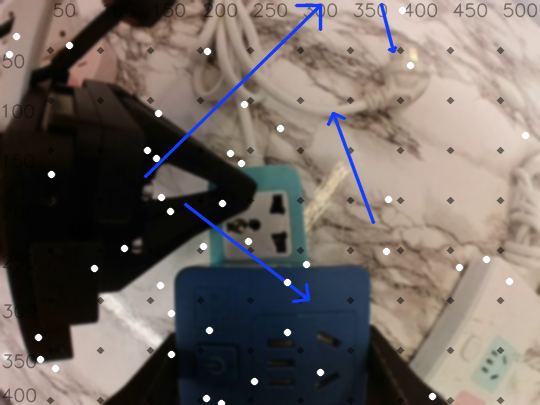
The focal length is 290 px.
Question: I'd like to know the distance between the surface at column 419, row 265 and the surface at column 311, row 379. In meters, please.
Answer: around 0.133 m

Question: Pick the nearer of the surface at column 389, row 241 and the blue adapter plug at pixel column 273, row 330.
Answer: the blue adapter plug at pixel column 273, row 330

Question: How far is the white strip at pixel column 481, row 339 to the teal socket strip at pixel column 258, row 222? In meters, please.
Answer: around 0.161 m

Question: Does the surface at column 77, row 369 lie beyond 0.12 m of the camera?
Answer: yes

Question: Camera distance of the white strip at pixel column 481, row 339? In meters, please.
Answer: around 0.134 m

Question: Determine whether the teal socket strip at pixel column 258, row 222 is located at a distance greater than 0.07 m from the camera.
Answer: yes

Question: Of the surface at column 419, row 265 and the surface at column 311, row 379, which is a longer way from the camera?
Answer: the surface at column 419, row 265

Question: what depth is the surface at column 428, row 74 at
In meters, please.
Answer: around 0.164 m

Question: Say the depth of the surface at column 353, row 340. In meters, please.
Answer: around 0.077 m

